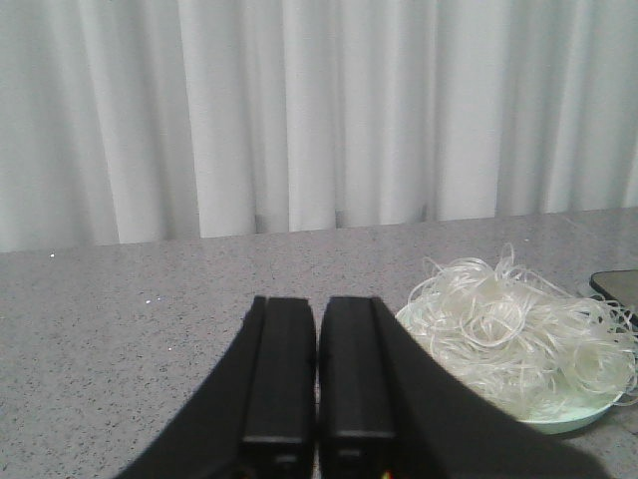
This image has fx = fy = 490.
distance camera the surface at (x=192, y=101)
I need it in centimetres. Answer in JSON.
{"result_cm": 65.8}
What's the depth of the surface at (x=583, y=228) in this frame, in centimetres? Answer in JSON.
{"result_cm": 71.7}
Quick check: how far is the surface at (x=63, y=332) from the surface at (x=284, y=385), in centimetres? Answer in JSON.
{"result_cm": 49.2}
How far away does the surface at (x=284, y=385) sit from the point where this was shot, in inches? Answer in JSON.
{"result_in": 3.2}
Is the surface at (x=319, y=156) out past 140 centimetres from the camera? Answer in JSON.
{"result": false}
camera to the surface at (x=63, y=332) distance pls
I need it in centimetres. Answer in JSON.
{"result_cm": 49.5}
